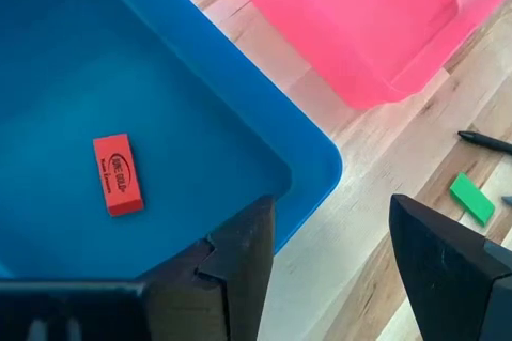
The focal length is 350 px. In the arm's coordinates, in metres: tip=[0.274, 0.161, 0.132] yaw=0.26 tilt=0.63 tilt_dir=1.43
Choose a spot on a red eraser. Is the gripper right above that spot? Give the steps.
Red eraser: pixel (118, 174)
Spot straight below the gripper: (266, 223)
Offset right in the image ≈ -0.097 m
Offset up in the image ≈ 0.029 m
Image right, in the arm's axes = (cos(yaw), sin(yaw)) = (cos(0.26), sin(0.26)) = (0.966, 0.257)
Image up, in the arm's axes = (-sin(yaw), cos(yaw)) = (-0.257, 0.966)
Move = offset right × image right + offset up × image up = -0.097 × (0.966, 0.257) + 0.029 × (-0.257, 0.966) = (-0.101, 0.003) m
Goal = tip + move = (0.274, 0.161) + (-0.101, 0.003) = (0.173, 0.164) m
Length of the move = √((-0.101)² + 0.003²) = 0.101 m
Lined up (within 0.02 m)? 0.101 ≥ 0.02, so no
